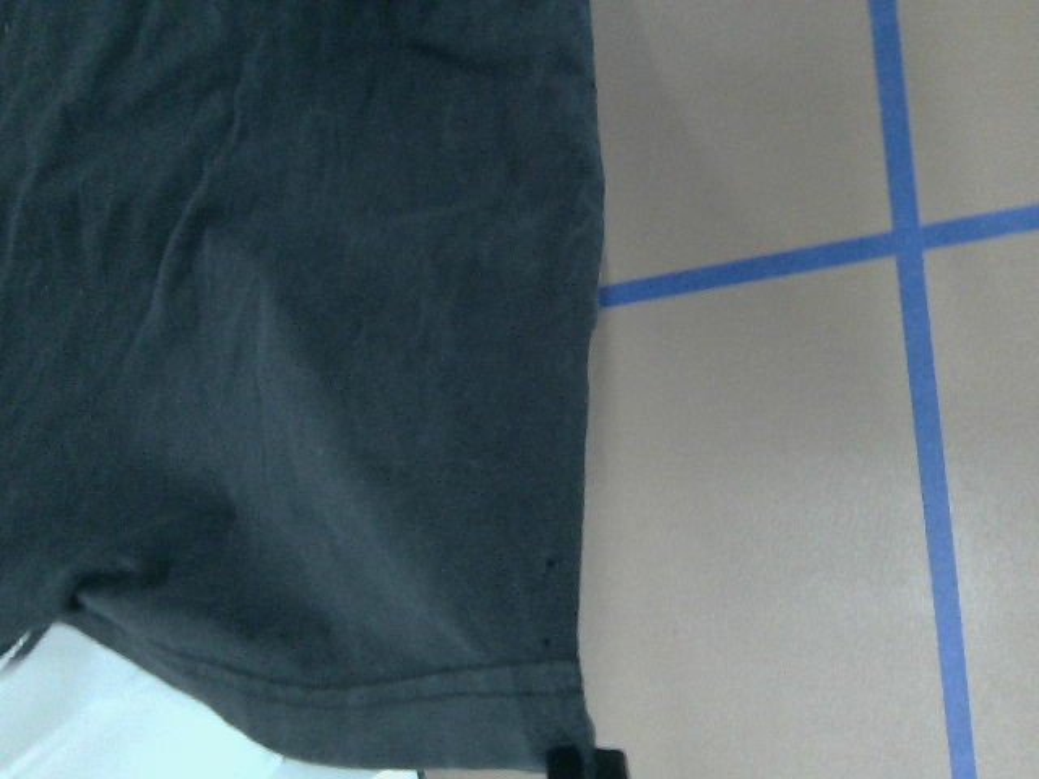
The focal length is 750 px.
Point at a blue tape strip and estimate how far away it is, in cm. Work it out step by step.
Location: (870, 247)
Edges: (599, 298), (894, 243)
Apparent span = √((894 - 599)² + (298 - 243)²) = 300 px
True span ≈ 12.0 cm
Depth = focal length · true span / apparent span = 750 · 12.0 / 300 = 30.0 cm
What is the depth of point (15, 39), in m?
0.359
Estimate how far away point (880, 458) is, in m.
0.311
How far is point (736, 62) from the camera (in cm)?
30.3
